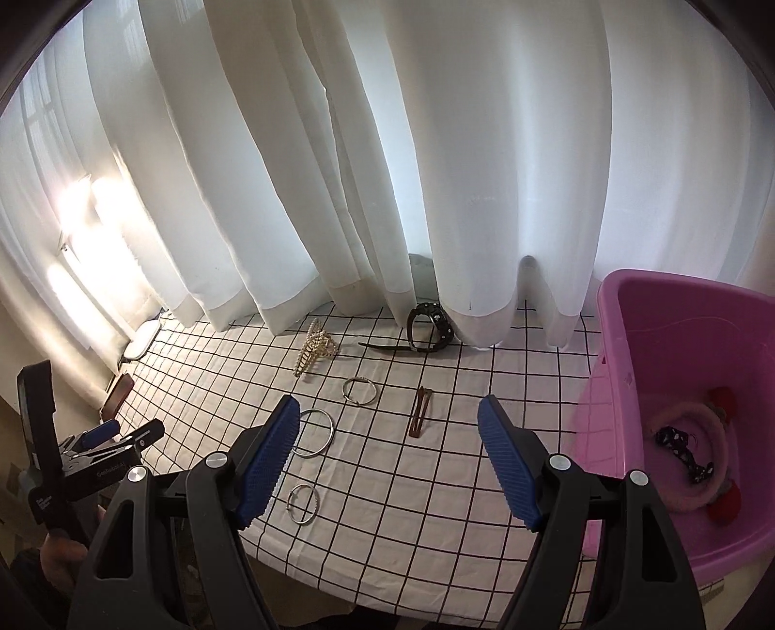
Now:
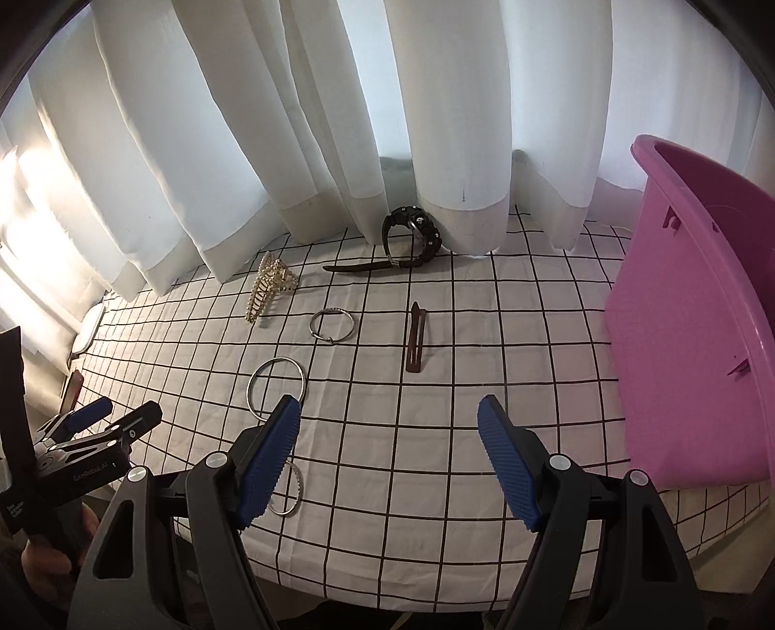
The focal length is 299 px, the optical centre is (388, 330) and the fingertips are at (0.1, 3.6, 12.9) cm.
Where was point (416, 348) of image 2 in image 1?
[419, 419]
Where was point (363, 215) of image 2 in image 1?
[394, 304]
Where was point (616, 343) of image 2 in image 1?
[582, 432]
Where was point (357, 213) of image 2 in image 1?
[390, 302]
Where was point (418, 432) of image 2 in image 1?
[408, 481]
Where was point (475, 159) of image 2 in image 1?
[479, 279]
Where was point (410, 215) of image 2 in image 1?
[430, 312]
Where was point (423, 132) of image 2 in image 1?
[442, 250]
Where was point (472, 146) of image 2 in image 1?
[477, 269]
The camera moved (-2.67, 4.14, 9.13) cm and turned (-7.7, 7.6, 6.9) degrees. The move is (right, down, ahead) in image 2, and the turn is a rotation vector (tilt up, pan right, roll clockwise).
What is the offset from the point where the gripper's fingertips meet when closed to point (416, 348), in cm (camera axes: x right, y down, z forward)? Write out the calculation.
Match in image 1: (419, 419)
Lens distortion: small
Without the rotation = (419, 419) rotated by (7.7, -7.6, -6.9) degrees = (387, 374)
Parallax in x = 387 - 416 = -29 px
Pixels from centre = 387 - 388 = -1 px
Depth = (focal length * move right - pixels from centre * move ahead) / parallax = (299 * (-2.67) - (-1) * 9.13) / (-29) = (-798.33 - (-9.13)) / (-29) = -789.2 / (-29) = 27.2 cm
Right of the camera = (x - centre x) * depth / focal length = (416 - 388) * 27.2 / 299 = 2.5 cm
Down from the camera = (y - centre y) * depth / focal length = (348 - 330) * 27.2 / 299 = 1.6 cm
From the fingertips = (right, down, depth) - fingertips = (2.5, 1.6, 27.2) - (0.1, 3.6, 12.9) = (2.4, -2.0, 14.3) cm
Would the fingertips close on that exact spot? no
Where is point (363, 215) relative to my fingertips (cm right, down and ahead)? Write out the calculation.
Match in image 1: (394, 304)
Lens distortion: too large to triangulate
Depth: about 32.9 cm
Right of the camera: about -2.9 cm
Down from the camera: about -13.4 cm
From the fingertips = (right, down, depth) - fingertips = (-2.9, -13.4, 32.9) - (0.1, 3.6, 12.9) = (-3.0, -17.0, 20.0) cm
Would the fingertips close on that exact spot? no
